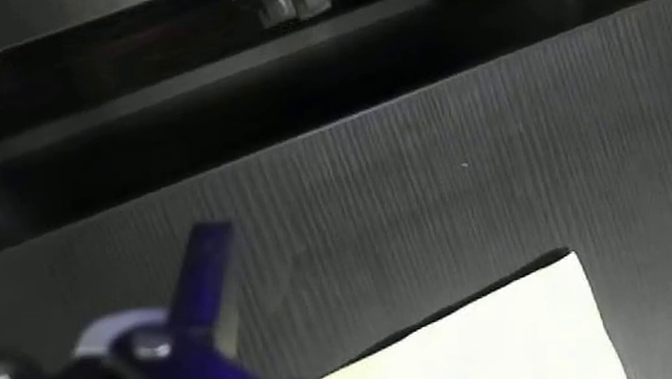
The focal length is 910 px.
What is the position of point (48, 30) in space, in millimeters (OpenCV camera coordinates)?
(-139, -77, 433)

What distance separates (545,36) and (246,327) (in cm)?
23.3

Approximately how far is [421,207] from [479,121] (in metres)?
0.057

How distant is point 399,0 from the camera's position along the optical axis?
1.319 m

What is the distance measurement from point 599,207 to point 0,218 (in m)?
0.373

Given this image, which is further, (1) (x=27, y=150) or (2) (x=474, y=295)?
(1) (x=27, y=150)

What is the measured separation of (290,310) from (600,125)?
20.5cm

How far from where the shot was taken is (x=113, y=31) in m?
1.218

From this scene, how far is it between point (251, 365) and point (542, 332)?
16.7 centimetres

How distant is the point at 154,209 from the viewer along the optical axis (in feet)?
1.538

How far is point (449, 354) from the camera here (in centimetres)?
51.7

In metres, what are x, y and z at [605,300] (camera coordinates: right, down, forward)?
(0.157, 0.064, 0.538)

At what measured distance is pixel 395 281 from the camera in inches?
19.93

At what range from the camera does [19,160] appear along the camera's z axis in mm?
1197

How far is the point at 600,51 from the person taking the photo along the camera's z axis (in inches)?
20.28

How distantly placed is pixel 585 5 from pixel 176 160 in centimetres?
28.3

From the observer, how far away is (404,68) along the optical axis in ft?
2.002

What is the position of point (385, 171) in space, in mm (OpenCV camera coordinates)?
(27, -10, 495)

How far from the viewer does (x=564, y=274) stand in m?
0.525
